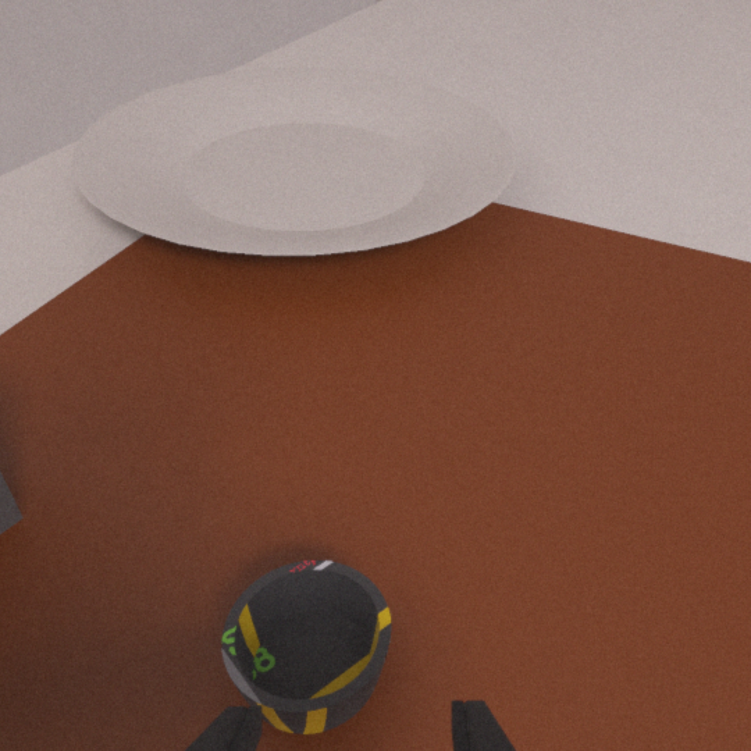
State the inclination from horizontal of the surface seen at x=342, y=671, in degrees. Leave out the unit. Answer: 0
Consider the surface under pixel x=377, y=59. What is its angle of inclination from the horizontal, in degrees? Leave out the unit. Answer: 0
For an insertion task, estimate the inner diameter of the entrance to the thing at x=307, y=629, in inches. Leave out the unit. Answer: 1.4
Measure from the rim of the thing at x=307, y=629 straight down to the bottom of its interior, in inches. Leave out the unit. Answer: 0.6
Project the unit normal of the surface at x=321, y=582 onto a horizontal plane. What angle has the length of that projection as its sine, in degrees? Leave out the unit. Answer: 82
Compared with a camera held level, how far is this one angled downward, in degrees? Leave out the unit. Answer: 41
